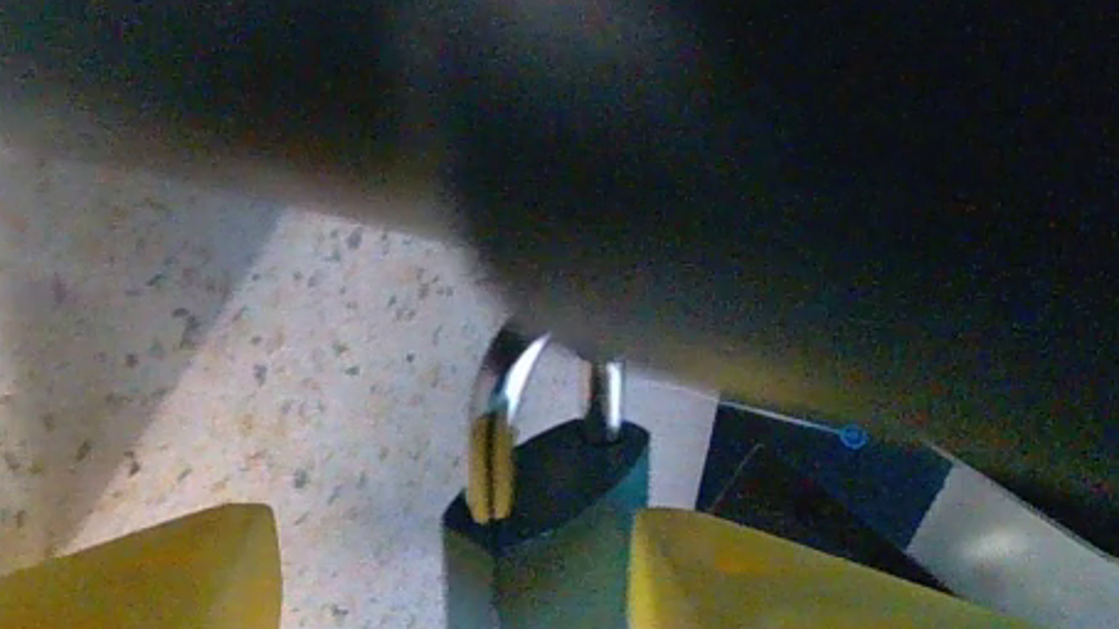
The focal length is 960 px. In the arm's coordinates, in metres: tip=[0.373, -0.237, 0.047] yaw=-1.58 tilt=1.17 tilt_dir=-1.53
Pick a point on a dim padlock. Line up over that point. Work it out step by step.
Dim padlock: pixel (543, 598)
Going straight down, the gripper lands at: (451, 553)
Offset right in the image ≈ -0.001 m
Offset up in the image ≈ -0.001 m
Image right, in the arm's axes = (cos(yaw), sin(yaw)) = (cos(-1.58), sin(-1.58)) = (-0.009, -1.000)
Image up, in the arm's axes = (-sin(yaw), cos(yaw)) = (1.000, -0.009)
Move = offset right × image right + offset up × image up = -0.001 × (-0.009, -1.000) + (-0.001) × (1.000, -0.009) = (-0.001, 0.001) m
Goal = tip + move = (0.373, -0.237) + (-0.001, 0.001) = (0.372, -0.236) m
Distance to move = √((-0.001)² + 0.001²) = 0.001 m
Lined up before the move (within 0.02 m)? 0.001 < 0.02, so yes
